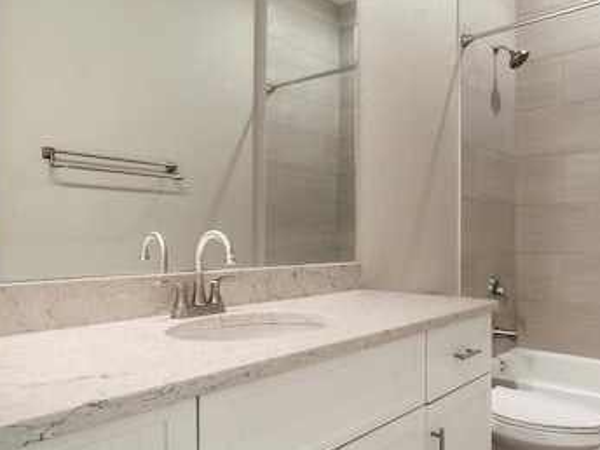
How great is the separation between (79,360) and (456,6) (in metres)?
2.30

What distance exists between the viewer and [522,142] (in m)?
2.94

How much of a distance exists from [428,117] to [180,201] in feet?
4.27

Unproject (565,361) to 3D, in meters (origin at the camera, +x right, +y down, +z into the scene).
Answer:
(1.46, 0.75, 2.63)

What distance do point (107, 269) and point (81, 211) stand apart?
14cm

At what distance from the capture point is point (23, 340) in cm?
98

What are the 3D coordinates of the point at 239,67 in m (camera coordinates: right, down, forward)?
(-0.17, -0.46, 1.52)

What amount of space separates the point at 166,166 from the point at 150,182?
0.21 feet

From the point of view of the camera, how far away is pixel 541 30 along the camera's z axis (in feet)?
9.45

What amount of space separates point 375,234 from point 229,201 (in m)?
0.66

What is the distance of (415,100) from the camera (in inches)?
84.3

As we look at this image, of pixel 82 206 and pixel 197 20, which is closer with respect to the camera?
pixel 82 206

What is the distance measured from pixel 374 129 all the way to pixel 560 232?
5.05 ft

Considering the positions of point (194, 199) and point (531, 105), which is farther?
point (531, 105)

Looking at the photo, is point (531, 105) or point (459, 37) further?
point (531, 105)

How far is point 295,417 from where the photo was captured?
87cm

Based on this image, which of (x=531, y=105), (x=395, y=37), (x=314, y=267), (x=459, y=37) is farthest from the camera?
(x=531, y=105)

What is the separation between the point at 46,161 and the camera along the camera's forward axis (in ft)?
3.65

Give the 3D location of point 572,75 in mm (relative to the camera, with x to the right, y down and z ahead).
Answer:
(1540, -835, 2753)

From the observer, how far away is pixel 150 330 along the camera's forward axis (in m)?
1.08

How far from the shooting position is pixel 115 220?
47.8 inches

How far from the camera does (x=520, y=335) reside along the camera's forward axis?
2.82 m

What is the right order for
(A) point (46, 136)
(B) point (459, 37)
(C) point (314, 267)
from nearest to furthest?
1. (A) point (46, 136)
2. (C) point (314, 267)
3. (B) point (459, 37)
